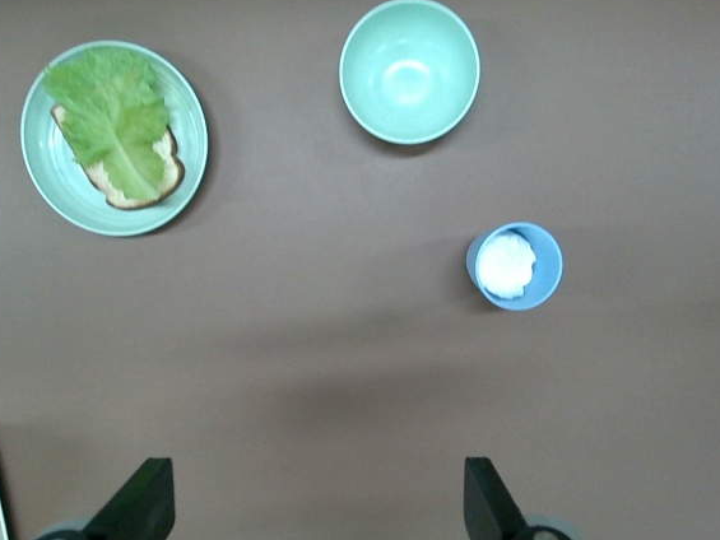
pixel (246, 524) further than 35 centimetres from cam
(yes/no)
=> Yes
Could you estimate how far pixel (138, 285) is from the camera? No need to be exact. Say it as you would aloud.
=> Fifty-six centimetres
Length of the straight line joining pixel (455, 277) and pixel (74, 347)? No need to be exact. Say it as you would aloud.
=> Forty-five centimetres
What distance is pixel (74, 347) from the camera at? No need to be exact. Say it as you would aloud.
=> Fifty-six centimetres
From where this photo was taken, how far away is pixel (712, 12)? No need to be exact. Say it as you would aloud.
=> Fifty-two centimetres
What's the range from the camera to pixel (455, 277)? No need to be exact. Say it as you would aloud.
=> Fifty-five centimetres
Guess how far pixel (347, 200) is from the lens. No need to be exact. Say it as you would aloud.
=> Fifty-four centimetres
